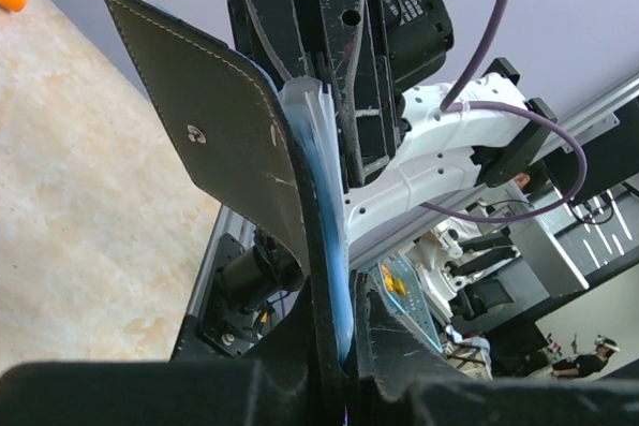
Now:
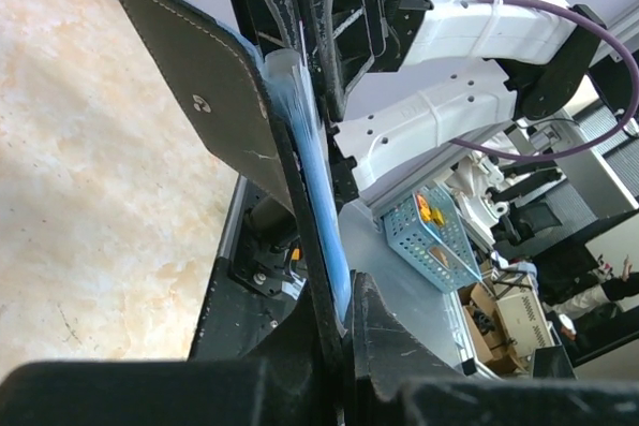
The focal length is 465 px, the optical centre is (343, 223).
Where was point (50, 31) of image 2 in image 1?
[40, 80]
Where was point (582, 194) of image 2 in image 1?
[535, 270]
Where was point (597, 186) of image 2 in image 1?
[549, 261]
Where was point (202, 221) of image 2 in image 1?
[173, 277]
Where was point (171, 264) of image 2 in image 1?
[139, 319]
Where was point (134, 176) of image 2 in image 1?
[109, 227]
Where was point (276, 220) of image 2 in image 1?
[248, 280]
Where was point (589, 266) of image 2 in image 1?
[538, 344]
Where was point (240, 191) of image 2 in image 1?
[212, 251]
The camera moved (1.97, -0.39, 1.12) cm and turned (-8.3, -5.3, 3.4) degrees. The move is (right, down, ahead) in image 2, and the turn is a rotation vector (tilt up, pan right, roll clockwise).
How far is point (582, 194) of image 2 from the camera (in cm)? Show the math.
Match in image 1: (535, 270)
Lens distortion: small
Corrected for the turn = (535, 270) rotated by (8.3, 5.3, -3.4) degrees = (588, 190)
Disparity in x = 588 − 582 = 6 px, too small to triangulate
Depth ≈ 107.6 cm
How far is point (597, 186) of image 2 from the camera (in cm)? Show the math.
Match in image 1: (549, 261)
Lens distortion: small
Corrected for the turn = (549, 261) rotated by (8.3, 5.3, -3.4) degrees = (603, 179)
Disparity in y = 179 − 186 = -7 px, too small to triangulate
Depth ≈ 100.1 cm
